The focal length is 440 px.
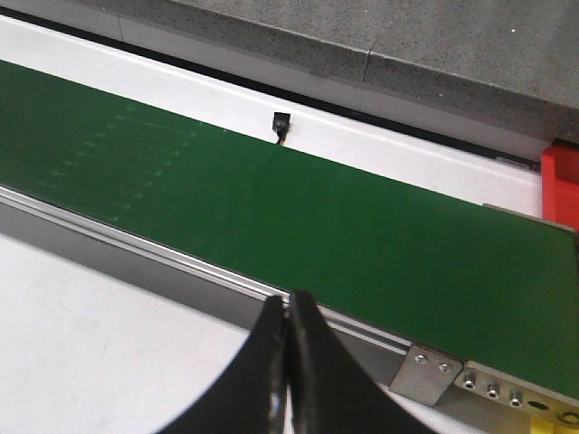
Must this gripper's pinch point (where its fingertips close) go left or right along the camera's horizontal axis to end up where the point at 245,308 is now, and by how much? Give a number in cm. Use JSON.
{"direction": "left", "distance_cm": 3.4}

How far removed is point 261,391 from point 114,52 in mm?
680

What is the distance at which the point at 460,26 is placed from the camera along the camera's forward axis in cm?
56.5

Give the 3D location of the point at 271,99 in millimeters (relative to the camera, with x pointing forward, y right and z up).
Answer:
(599, -20, 143)

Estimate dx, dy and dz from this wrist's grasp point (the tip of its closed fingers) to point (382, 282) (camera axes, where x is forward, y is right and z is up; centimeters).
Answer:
(20.0, 6.5, -2.2)

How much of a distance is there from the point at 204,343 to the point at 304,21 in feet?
1.287

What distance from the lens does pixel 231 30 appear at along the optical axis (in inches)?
21.68

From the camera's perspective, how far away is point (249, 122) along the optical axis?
56.4 centimetres

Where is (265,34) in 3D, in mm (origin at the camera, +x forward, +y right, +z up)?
(535, -26, 205)

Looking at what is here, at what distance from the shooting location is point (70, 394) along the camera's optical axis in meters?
0.316

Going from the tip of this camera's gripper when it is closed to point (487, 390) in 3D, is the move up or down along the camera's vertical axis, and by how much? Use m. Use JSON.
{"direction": "down", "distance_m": 0.082}

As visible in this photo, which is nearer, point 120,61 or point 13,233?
point 13,233

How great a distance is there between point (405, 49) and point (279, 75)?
0.538ft

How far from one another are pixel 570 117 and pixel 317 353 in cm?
49.0

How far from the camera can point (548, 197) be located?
453 mm

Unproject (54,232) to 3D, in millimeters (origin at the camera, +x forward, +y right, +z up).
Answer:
(368, -190, -22)

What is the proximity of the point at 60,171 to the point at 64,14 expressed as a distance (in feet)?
1.367

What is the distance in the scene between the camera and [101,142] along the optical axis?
0.402 meters

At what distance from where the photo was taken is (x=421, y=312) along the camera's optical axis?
0.993 ft

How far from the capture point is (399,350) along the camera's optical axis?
29.6 cm

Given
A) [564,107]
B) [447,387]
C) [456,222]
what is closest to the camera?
[447,387]

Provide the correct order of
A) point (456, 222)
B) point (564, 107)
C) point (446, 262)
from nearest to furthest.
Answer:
point (446, 262)
point (456, 222)
point (564, 107)

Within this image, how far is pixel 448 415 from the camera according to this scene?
1.072 ft

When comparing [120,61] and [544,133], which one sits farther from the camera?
[120,61]

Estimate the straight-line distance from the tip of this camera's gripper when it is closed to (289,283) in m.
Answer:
0.194

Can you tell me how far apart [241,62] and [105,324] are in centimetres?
38.3

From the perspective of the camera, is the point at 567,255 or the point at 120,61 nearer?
the point at 567,255
